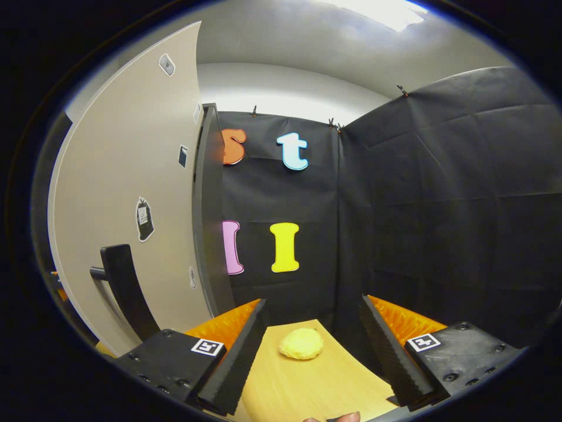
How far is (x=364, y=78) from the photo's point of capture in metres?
1.11

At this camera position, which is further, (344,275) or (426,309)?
(344,275)

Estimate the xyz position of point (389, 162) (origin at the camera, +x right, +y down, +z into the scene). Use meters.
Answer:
(0.438, -0.232, 0.652)

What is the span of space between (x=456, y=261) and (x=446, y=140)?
0.45 metres

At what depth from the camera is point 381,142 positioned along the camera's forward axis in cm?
68.7

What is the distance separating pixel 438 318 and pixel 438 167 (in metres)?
0.60

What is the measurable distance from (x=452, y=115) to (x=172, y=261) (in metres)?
0.85

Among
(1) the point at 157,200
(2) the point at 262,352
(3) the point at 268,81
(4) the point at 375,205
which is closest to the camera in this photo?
(1) the point at 157,200

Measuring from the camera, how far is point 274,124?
93.8 centimetres

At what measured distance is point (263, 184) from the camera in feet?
2.95

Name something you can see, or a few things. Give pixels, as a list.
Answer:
- handle [125,287]

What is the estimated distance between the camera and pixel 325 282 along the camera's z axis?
948mm

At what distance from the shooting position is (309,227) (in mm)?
950

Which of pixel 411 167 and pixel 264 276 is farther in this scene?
pixel 264 276

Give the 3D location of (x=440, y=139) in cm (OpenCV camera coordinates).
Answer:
(51.6, -28.4, 41.0)

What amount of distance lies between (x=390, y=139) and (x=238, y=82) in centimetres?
107.1

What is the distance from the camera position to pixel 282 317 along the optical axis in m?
0.88

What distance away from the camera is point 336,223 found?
989 mm
